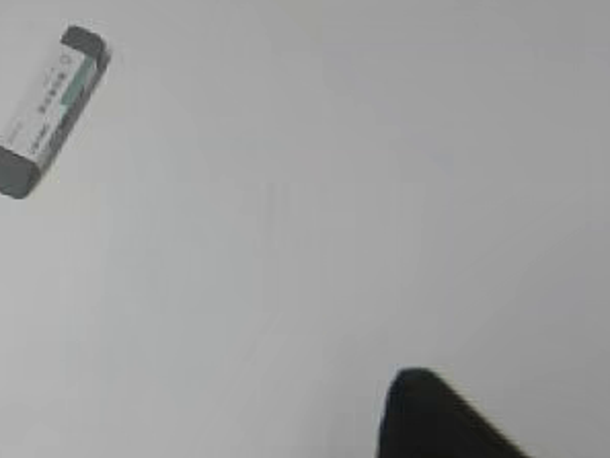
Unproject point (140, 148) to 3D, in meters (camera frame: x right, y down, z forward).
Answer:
(-0.058, -0.028, 0.352)

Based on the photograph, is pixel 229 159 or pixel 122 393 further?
pixel 229 159

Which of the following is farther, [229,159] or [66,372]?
[229,159]

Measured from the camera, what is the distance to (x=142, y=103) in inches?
14.07

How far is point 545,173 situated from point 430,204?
4.2 cm

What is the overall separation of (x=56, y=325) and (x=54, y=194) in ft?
0.15

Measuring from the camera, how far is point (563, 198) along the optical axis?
36.2 cm

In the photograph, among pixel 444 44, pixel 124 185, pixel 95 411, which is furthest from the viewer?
pixel 444 44

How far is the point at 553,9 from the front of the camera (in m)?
0.38

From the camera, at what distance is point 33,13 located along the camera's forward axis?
363 mm

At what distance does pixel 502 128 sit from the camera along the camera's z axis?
1.207 ft

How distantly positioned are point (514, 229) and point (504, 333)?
0.122 ft

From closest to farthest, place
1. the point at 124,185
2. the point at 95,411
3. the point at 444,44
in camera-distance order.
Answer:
1. the point at 95,411
2. the point at 124,185
3. the point at 444,44

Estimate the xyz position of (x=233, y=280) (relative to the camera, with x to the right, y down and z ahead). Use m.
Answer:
(-0.024, 0.017, 0.341)

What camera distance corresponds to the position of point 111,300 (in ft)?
1.10

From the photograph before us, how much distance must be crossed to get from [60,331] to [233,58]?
0.12m

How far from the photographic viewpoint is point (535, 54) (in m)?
0.38

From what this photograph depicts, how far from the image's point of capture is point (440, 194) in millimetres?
358

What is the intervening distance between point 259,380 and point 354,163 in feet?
0.28

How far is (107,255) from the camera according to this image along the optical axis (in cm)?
33.9

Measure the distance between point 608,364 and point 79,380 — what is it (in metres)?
0.17

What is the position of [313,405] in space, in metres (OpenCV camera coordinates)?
(0.003, 0.058, 0.332)

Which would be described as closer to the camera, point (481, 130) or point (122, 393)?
point (122, 393)
